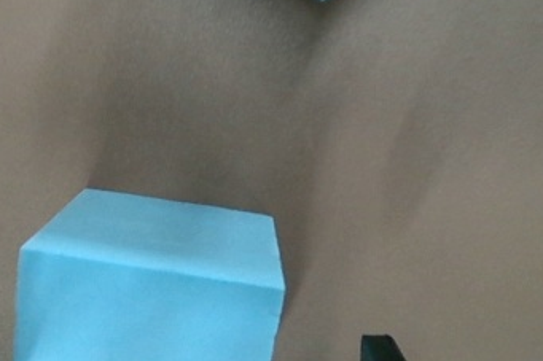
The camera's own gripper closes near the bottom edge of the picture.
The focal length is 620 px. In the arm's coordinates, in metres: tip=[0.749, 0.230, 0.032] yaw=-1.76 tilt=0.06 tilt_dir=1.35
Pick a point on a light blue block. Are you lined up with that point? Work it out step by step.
Light blue block: at (150, 298)
Where the gripper would land: (179, 348)
Offset right in the image ≈ -0.003 m
Offset up in the image ≈ 0.024 m
Image right, in the arm's axes = (cos(yaw), sin(yaw)) = (cos(-1.76), sin(-1.76)) = (-0.188, -0.982)
Image up, in the arm's axes = (-sin(yaw), cos(yaw)) = (0.982, -0.188)
Move = offset right × image right + offset up × image up = -0.003 × (-0.188, -0.982) + 0.024 × (0.982, -0.188) = (0.024, -0.002) m
Goal = tip + move = (0.749, 0.230) + (0.024, -0.002) = (0.773, 0.228) m
Length of the move = √(0.024² + (-0.002)²) = 0.024 m
Lined up (within 0.02 m)? 0.024 ≥ 0.02, so no
